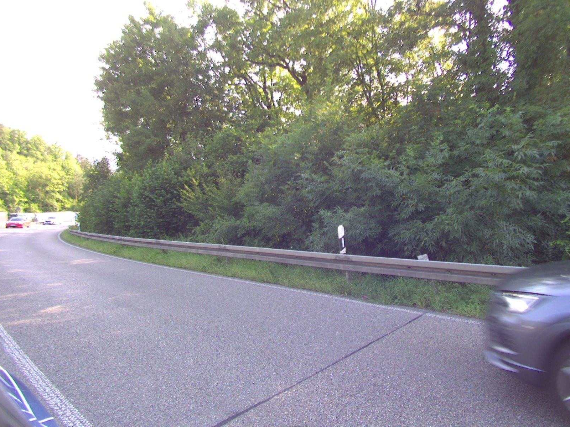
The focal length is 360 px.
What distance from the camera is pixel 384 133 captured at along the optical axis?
10.1 m

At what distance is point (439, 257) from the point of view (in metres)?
7.06

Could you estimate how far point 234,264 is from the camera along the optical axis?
969 cm

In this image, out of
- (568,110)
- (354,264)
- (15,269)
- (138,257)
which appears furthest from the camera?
(138,257)

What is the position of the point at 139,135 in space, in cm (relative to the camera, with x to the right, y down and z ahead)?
(-1027, -535, 2553)

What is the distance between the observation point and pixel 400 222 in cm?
777

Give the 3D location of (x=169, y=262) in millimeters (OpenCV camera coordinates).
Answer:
(-3725, 1539, 11655)

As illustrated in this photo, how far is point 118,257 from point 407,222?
12.0m

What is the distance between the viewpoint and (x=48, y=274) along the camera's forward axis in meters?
9.68

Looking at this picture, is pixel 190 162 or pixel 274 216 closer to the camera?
pixel 274 216

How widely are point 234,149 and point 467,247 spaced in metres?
17.7

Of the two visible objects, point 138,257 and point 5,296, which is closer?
point 5,296

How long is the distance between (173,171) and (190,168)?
1.04 meters

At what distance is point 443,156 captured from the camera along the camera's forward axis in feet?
25.6

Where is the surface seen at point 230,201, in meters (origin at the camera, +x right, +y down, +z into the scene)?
(-2.39, -0.52, 15.73)

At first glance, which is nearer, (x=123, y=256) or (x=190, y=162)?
(x=123, y=256)

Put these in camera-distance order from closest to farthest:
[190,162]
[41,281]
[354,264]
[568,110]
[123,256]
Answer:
[354,264], [568,110], [41,281], [123,256], [190,162]

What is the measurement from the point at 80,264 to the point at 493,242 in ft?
40.0

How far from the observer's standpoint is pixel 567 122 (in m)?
7.28

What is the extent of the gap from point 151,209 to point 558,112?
16475 millimetres

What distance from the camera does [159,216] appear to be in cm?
1811

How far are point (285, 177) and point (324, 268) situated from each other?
538 cm

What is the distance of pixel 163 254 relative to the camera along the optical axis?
12702 mm
